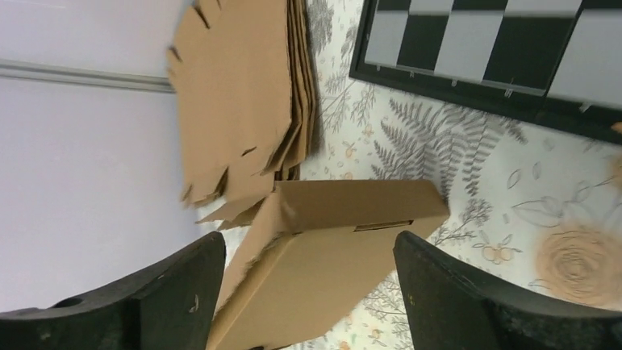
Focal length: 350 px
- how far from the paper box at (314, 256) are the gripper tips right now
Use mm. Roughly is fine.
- Straight-line range from the fingertips to the paper box at (314, 256): 50 mm.
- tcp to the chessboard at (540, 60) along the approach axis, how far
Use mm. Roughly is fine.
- The axial distance from the jaws to the chessboard is 80 mm.
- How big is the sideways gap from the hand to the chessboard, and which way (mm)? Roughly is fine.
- For the fingers to line up with the chessboard, the hand should shift 114 mm right.
